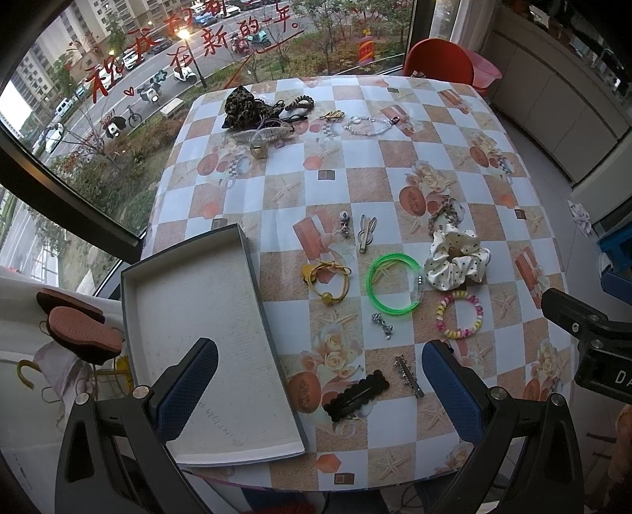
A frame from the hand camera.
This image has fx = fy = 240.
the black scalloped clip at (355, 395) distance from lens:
10.3 in
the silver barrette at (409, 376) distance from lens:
10.3 in
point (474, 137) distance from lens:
14.7 in
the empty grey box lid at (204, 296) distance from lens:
11.9 in
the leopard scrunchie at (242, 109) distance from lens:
14.7 in
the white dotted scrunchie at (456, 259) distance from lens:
11.1 in
